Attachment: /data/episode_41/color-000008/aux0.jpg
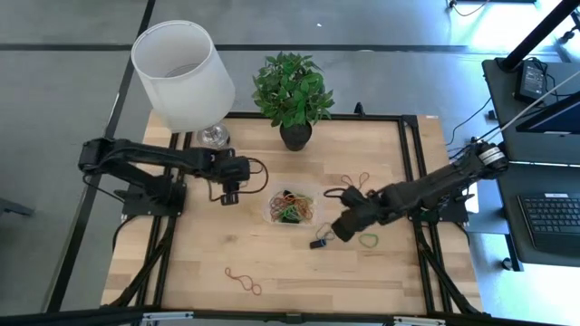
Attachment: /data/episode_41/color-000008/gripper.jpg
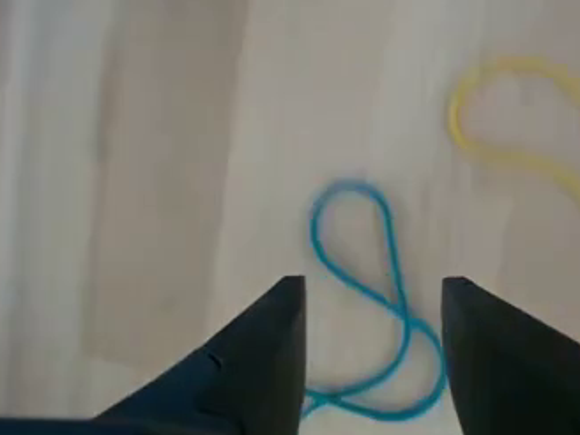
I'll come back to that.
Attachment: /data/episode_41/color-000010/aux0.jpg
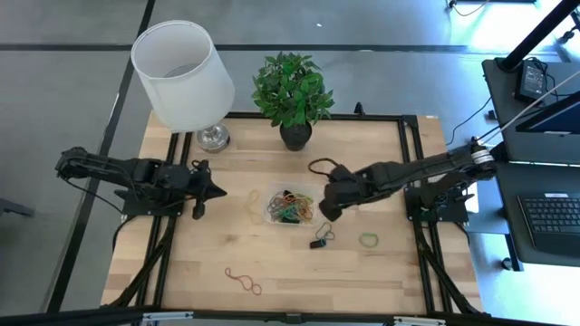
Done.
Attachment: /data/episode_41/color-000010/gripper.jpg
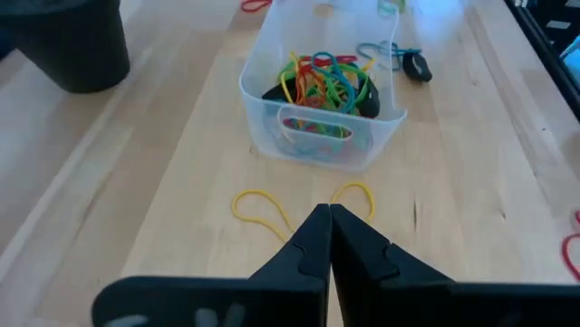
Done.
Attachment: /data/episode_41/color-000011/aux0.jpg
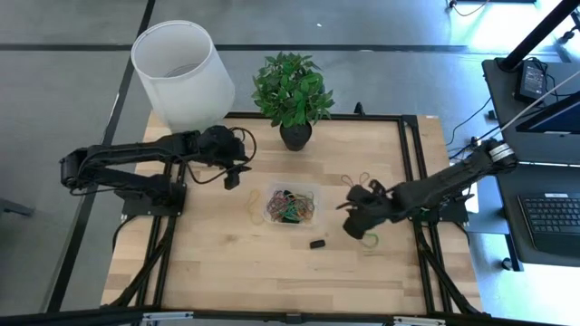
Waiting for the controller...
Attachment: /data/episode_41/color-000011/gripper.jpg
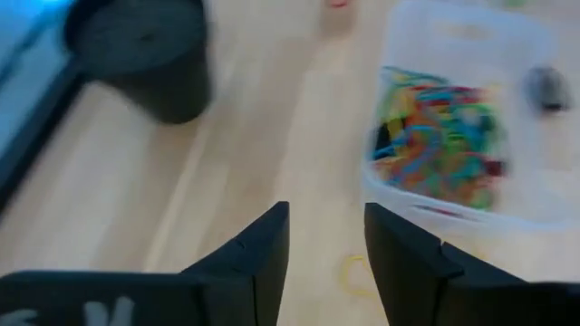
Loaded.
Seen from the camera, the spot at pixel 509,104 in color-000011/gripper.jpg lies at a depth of three hundred twenty-two millimetres.
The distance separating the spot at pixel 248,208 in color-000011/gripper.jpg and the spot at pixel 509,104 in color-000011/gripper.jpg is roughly three hundred five millimetres.
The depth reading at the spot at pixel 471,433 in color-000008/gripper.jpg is ninety millimetres.
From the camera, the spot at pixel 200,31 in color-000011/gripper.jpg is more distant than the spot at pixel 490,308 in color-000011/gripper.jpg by one hundred ninety-three millimetres.
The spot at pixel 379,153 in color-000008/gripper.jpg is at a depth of one hundred eighty-four millimetres.
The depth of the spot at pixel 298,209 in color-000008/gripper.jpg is one hundred ninety-two millimetres.
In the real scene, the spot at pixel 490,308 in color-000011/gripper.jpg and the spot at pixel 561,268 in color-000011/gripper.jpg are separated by two hundred ninety-four millimetres, point to point.
